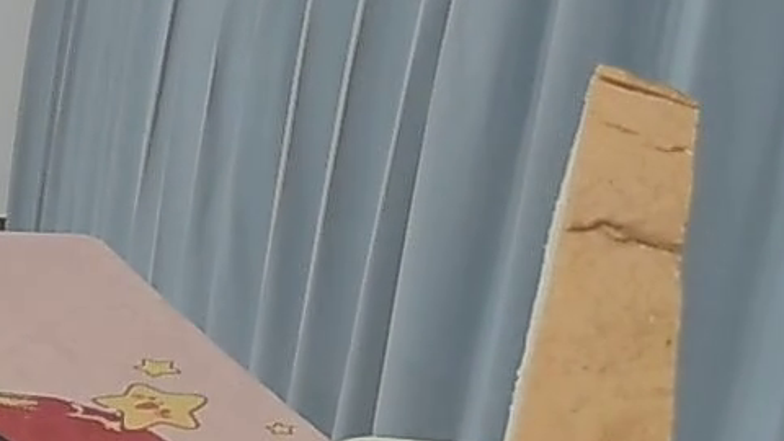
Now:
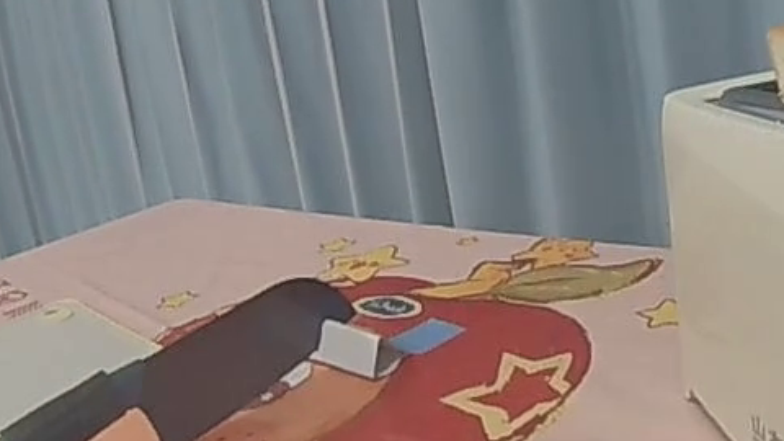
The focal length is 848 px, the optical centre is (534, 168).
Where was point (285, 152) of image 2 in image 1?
[264, 222]
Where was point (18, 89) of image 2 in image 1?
[75, 57]
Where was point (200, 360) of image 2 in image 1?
out of view
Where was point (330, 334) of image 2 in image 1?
out of view
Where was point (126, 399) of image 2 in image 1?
out of view
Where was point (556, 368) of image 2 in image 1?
out of view
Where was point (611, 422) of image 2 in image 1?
out of view
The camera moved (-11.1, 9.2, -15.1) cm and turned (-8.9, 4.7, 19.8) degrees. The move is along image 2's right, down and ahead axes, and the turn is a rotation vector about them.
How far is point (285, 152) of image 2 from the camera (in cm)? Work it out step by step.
Same point in image 1: (264, 222)
Lens distortion: small
Corrected for the turn = (264, 222) rotated by (8.9, -4.7, -19.8) degrees = (201, 195)
Shift in x = 201 − 285 = -84 px
Pixels from centre = 201 − 534 = -333 px
Depth = (focal length × move right − pixels from centre × move ahead) / shift = (848 × (-11.1) − (-333) × (-15.1)) / (-84) = (-9412.8 − 5028.3) / (-84) = -14441.1 / (-84) = 171.9 cm
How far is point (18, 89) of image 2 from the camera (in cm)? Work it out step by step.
Same point in image 1: (75, 57)
Lens distortion: too large to triangulate
Depth ≈ 266.2 cm
